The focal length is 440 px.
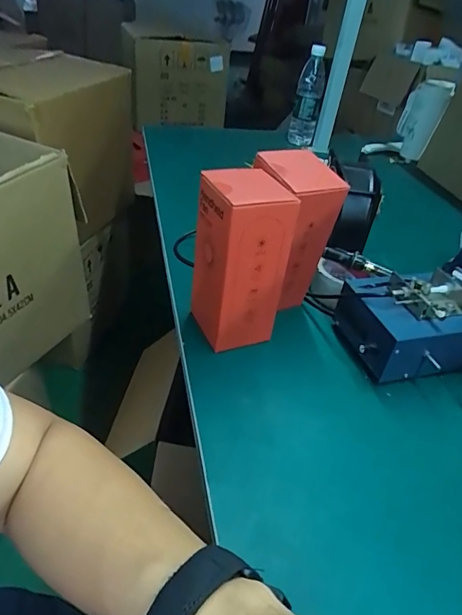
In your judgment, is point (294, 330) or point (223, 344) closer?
point (223, 344)

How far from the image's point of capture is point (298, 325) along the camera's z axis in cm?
56.3

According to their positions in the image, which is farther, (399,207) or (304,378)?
(399,207)

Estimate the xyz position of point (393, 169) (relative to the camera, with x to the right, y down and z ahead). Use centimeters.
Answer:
(40.8, -34.6, 109.4)

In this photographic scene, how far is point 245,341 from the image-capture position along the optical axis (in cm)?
51.2

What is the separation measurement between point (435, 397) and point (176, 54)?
1.780 m

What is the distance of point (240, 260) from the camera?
44.1cm

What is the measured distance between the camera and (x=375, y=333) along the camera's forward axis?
1.569ft

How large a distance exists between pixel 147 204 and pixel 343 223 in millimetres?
887

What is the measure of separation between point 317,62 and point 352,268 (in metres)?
0.673

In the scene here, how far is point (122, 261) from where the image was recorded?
1.514 m

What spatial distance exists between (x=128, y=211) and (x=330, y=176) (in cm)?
108.3

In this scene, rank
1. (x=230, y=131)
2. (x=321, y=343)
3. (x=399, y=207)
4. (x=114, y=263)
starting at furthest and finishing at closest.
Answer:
(x=114, y=263) → (x=230, y=131) → (x=399, y=207) → (x=321, y=343)

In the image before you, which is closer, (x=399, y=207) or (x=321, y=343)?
(x=321, y=343)

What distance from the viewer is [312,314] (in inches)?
22.95

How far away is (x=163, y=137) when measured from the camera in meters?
1.213

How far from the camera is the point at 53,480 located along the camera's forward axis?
0.280 meters

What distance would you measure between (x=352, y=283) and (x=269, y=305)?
12.3 centimetres

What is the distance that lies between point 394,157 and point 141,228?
79.1cm

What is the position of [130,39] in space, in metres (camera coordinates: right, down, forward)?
(-0.421, -1.127, 1.831)

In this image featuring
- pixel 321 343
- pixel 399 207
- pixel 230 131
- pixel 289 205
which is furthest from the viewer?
pixel 230 131

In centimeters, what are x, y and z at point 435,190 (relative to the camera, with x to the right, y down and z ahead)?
(44.7, -25.5, 95.4)

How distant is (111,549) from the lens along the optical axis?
0.234 meters
